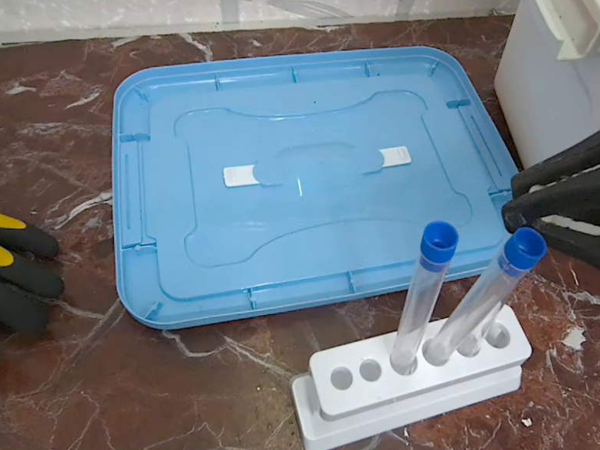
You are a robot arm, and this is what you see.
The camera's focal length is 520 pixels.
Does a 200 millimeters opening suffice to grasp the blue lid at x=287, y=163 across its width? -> nope
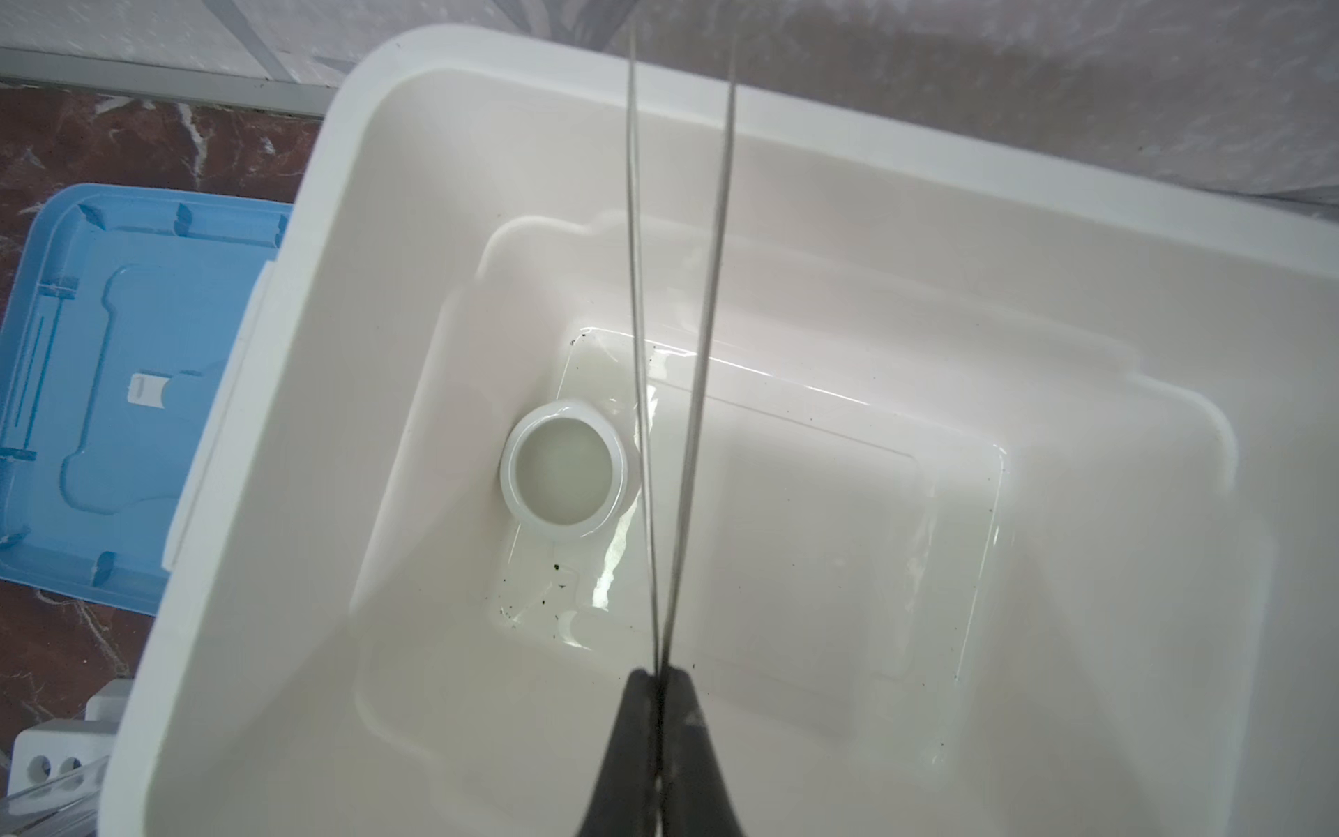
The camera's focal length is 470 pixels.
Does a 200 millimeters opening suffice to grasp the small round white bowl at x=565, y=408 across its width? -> yep
